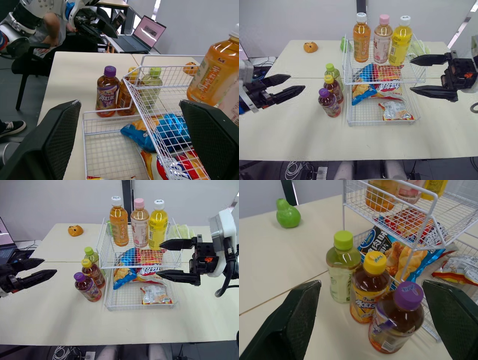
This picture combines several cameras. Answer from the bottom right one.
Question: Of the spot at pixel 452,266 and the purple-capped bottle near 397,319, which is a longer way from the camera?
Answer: That's the spot at pixel 452,266.

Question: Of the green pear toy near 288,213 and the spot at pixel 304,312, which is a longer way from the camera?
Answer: That's the green pear toy near 288,213.

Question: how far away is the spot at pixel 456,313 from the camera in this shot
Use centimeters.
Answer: Close to 6.8 centimeters.

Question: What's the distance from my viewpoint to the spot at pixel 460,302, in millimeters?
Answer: Its depth is about 66 millimeters.

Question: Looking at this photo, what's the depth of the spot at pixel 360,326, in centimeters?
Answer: About 28.0 centimeters from the camera.

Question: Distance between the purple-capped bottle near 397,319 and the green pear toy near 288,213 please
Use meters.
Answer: Around 0.468 meters, point to point.

